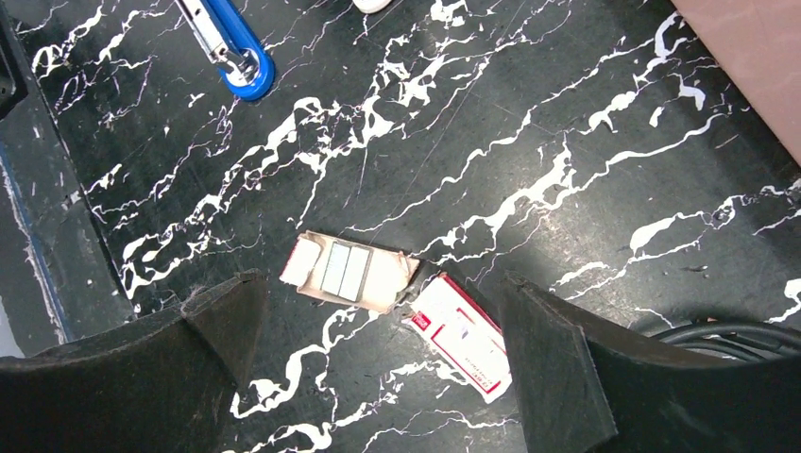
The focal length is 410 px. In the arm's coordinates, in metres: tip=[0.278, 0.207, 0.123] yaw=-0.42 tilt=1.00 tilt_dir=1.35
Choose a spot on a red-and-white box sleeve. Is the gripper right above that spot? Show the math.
Red-and-white box sleeve: at (464, 334)
Where the gripper would land: (437, 274)
Error right in the image ≈ 0.020 m
Error up in the image ≈ -0.032 m
Image right, in the arm's axes = (cos(yaw), sin(yaw)) = (cos(-0.42), sin(-0.42)) = (0.913, -0.408)
Image up, in the arm's axes = (-sin(yaw), cos(yaw)) = (0.408, 0.913)
Move = error right · image right + error up · image up = 0.020 · (0.913, -0.408) + (-0.032) · (0.408, 0.913) = (0.005, -0.037) m
New position = tip + move = (0.278, 0.207) + (0.005, -0.037) = (0.283, 0.170) m
Length of the move = √(0.005² + (-0.037)²) = 0.037 m
Lined up (within 0.02 m)? 0.037 ≥ 0.02, so no
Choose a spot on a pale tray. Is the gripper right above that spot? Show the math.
Pale tray: at (345, 269)
Where the gripper would land: (437, 274)
Error right in the image ≈ -0.058 m
Error up in the image ≈ 0.003 m
Image right, in the arm's axes = (cos(yaw), sin(yaw)) = (cos(-0.42), sin(-0.42)) = (0.913, -0.408)
Image up, in the arm's axes = (-sin(yaw), cos(yaw)) = (0.408, 0.913)
Move = error right · image right + error up · image up = -0.058 · (0.913, -0.408) + 0.003 · (0.408, 0.913) = (-0.052, 0.026) m
New position = tip + move = (0.278, 0.207) + (-0.052, 0.026) = (0.226, 0.233) m
Length of the move = √((-0.052)² + 0.026²) = 0.058 m
Lined up (within 0.02 m)? 0.058 ≥ 0.02, so no
